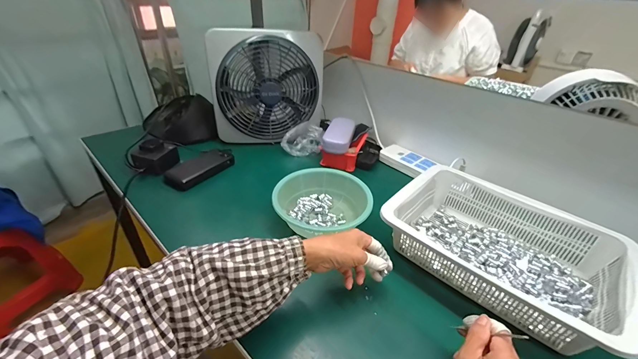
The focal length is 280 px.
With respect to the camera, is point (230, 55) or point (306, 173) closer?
point (306, 173)

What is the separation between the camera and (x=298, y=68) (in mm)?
759

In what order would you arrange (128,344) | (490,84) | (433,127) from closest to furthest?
(128,344) → (433,127) → (490,84)

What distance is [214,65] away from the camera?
0.715 metres

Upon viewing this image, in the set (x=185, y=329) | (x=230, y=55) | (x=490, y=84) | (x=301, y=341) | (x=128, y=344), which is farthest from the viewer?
(x=490, y=84)

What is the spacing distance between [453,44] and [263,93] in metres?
1.002

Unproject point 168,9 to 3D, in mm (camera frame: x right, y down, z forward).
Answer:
(-833, -940, 1560)

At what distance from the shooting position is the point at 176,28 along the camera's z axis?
161.1cm

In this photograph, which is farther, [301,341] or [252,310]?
[301,341]

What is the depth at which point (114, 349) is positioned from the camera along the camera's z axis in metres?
0.227

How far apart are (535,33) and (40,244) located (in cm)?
307.9

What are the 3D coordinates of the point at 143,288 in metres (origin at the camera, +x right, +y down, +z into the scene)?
(-0.172, 0.107, 0.277)

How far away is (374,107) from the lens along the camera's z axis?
0.866 m

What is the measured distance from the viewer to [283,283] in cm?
34.5

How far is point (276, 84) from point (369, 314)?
59.2cm

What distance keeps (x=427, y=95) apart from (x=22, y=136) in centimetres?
182.2

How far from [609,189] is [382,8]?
2.252 meters

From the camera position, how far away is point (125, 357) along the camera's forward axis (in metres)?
0.233

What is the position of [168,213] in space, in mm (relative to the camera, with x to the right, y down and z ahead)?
(-342, 78, 641)

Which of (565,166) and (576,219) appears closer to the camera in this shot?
(576,219)

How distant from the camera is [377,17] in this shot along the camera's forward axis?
7.917 feet

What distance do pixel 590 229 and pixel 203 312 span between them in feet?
1.955

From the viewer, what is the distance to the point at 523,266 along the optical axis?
0.467 m
